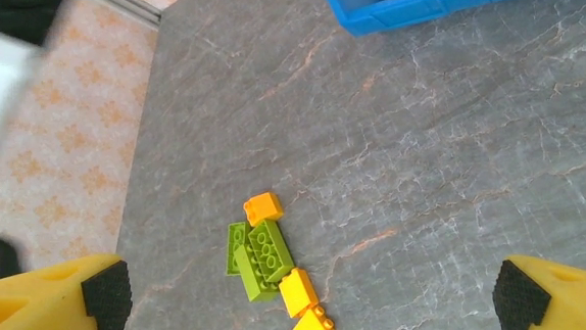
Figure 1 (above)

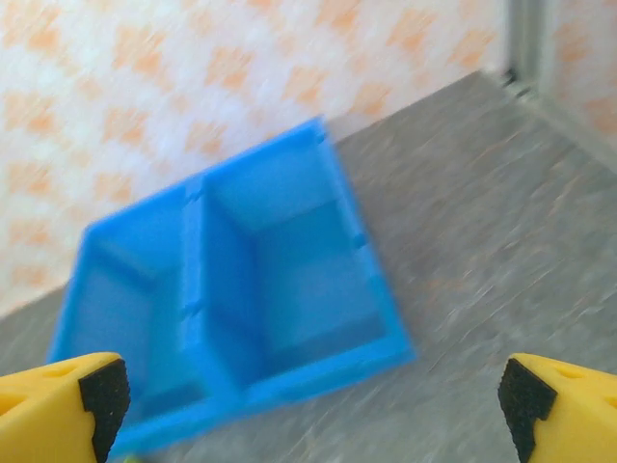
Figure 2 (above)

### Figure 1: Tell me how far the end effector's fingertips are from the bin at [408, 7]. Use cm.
about 34.7 centimetres

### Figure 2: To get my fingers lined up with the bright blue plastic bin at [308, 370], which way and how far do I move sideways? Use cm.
left by 0.3 centimetres

